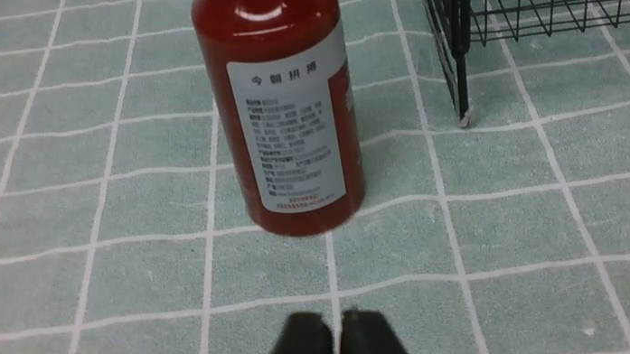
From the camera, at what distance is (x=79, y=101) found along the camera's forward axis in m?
0.409

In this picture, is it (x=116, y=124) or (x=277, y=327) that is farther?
(x=116, y=124)

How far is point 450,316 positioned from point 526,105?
0.122 metres

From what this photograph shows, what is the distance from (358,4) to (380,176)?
0.138 m

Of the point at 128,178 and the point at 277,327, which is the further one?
the point at 128,178

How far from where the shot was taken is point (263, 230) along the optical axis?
0.327m

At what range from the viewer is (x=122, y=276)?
0.316 m

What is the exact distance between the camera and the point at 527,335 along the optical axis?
0.274 m

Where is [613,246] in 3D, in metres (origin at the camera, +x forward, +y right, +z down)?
(0.297, 0.108, 0.025)

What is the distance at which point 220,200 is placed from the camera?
0.344m

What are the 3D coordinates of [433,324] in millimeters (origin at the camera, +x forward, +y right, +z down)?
(281, 41, 51)

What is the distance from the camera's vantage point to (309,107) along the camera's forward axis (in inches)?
11.00

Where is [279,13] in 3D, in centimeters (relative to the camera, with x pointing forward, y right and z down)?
(25.8, -1.1, -5.2)

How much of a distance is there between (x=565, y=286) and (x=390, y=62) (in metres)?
0.155

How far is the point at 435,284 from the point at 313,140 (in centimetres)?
6.8

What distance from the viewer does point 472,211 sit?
12.57 inches

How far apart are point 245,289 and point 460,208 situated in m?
0.090

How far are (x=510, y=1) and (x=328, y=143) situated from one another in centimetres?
18.2

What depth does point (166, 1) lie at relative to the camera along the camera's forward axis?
1.550 feet

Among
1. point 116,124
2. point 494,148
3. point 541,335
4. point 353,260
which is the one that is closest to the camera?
point 541,335

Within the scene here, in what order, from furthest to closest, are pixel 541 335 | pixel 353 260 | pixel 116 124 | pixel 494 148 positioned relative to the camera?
pixel 116 124
pixel 494 148
pixel 353 260
pixel 541 335

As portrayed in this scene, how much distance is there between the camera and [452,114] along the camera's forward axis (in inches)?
14.31

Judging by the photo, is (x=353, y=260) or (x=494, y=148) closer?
(x=353, y=260)
